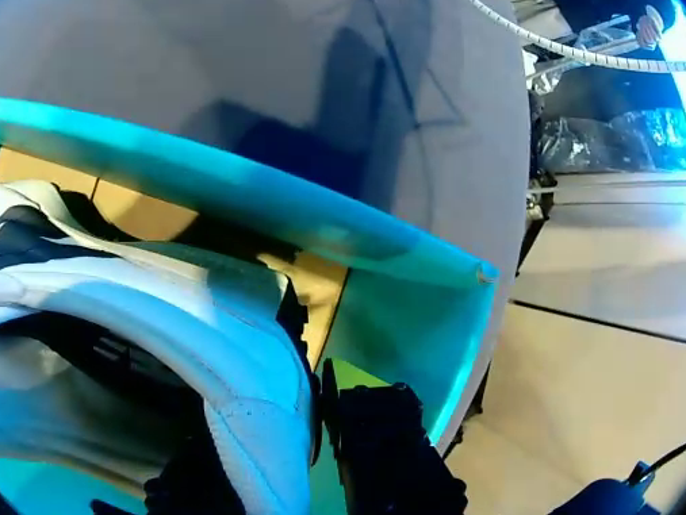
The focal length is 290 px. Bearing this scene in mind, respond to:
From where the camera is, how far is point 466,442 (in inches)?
51.24

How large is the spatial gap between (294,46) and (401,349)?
25.5 centimetres

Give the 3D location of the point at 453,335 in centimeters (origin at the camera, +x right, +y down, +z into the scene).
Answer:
(4.8, 3.3, 11.2)

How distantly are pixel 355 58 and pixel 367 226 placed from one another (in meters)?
0.229

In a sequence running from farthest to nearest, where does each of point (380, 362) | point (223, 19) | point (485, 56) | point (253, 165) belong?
point (485, 56)
point (223, 19)
point (380, 362)
point (253, 165)

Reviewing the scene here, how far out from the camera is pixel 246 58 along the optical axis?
0.190m

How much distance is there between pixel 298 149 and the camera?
21.3 cm

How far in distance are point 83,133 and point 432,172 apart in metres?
0.272

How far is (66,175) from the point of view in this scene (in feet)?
0.447

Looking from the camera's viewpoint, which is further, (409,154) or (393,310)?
(409,154)

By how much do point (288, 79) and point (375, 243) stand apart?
187mm

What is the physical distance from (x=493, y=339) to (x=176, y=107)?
1.380ft

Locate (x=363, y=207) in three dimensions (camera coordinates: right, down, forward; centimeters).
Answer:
(0.6, -1.5, 8.3)

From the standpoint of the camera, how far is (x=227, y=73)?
0.609 ft

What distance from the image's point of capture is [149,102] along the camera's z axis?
0.163m

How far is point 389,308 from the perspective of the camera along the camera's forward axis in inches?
6.40

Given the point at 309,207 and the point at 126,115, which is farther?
the point at 126,115

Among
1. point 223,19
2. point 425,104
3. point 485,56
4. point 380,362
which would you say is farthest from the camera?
point 485,56

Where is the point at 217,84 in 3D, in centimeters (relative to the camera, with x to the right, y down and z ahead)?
(-9.8, -14.0, 18.3)

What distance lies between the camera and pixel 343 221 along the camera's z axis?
3.28 inches

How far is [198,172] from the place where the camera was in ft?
0.226

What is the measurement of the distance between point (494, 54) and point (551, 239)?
4.554 ft

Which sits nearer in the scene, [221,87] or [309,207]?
[309,207]
